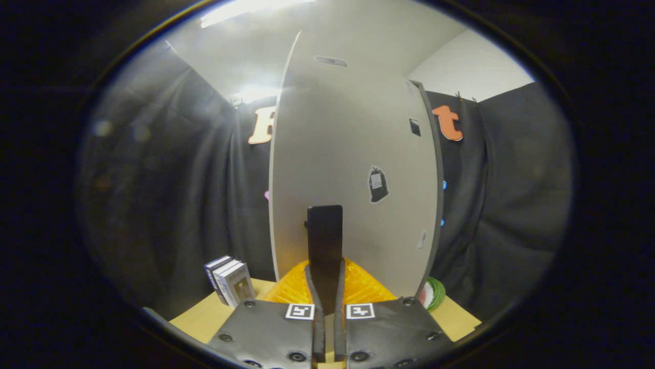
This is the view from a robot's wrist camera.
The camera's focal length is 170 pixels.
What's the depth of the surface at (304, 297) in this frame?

7.6 cm

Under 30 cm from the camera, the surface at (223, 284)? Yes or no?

yes

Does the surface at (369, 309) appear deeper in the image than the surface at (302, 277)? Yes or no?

no

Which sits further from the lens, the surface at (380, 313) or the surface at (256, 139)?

the surface at (256, 139)

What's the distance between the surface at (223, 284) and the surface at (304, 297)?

16.7 cm

